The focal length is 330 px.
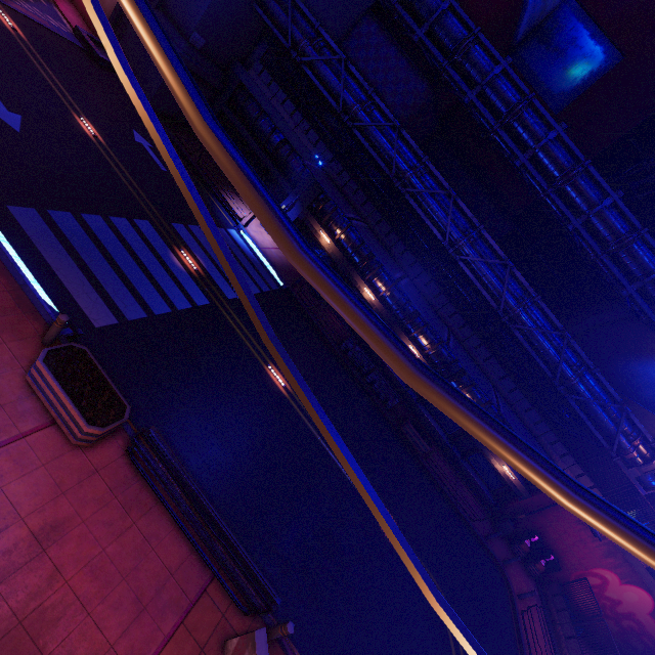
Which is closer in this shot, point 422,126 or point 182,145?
point 182,145

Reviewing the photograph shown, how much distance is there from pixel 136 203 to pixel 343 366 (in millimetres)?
13459

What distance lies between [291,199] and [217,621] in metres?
22.1

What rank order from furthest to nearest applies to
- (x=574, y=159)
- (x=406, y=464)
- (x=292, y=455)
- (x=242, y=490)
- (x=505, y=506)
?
(x=505, y=506) → (x=574, y=159) → (x=406, y=464) → (x=292, y=455) → (x=242, y=490)

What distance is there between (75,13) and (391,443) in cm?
3362

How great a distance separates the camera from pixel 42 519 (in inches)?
243

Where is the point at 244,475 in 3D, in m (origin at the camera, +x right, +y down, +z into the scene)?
(-2.61, 4.63, 10.25)

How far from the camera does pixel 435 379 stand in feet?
2.81

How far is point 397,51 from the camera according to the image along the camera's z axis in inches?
865

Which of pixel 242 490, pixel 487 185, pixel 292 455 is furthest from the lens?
pixel 487 185

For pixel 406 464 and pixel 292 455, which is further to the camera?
pixel 406 464

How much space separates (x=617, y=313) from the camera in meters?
25.3

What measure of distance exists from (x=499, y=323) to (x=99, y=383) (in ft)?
67.6

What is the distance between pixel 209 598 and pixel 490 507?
22087mm

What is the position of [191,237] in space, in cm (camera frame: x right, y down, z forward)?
(-663, -438, 1602)

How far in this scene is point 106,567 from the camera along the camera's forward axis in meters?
6.45

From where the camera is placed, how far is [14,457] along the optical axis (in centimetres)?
639

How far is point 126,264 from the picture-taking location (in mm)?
11812

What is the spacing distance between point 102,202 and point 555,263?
140 ft

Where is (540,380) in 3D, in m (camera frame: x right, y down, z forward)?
(12.98, 3.21, 19.92)

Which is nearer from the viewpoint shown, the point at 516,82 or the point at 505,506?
the point at 516,82

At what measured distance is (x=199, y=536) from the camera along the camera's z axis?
25.3ft

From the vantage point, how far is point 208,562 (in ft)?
25.5
